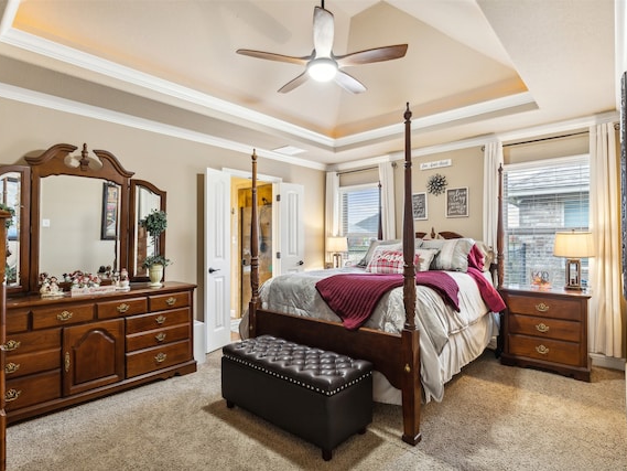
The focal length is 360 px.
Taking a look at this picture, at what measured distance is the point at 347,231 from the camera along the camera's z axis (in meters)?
5.81

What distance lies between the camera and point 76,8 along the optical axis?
263cm

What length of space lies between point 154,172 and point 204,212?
2.21 feet

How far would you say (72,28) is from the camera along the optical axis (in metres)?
2.72

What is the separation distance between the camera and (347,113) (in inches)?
186

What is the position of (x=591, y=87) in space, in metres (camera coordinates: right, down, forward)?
(2.34, -1.24, 2.99)

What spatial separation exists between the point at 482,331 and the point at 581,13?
2477 millimetres

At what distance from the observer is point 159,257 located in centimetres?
357

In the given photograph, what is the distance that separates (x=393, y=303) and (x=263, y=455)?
1.23m

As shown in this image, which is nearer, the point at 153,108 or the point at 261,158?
the point at 153,108

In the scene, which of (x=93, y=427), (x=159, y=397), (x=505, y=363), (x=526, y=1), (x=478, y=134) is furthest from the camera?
(x=478, y=134)

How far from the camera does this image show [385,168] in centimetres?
521

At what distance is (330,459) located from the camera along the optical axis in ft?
6.73

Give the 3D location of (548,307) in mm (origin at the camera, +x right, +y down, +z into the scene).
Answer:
(2189, 668, 3315)

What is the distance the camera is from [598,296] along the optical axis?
351cm

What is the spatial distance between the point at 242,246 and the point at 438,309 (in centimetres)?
382

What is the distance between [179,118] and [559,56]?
336 centimetres

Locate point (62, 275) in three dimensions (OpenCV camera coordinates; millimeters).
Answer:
(-2198, 348, 3176)

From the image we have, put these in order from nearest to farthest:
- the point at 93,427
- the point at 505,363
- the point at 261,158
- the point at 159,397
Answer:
1. the point at 93,427
2. the point at 159,397
3. the point at 505,363
4. the point at 261,158

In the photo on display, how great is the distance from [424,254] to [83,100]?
11.8 feet

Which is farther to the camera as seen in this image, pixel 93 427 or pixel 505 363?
pixel 505 363

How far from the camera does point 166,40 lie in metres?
3.07

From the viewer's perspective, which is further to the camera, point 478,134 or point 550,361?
point 478,134
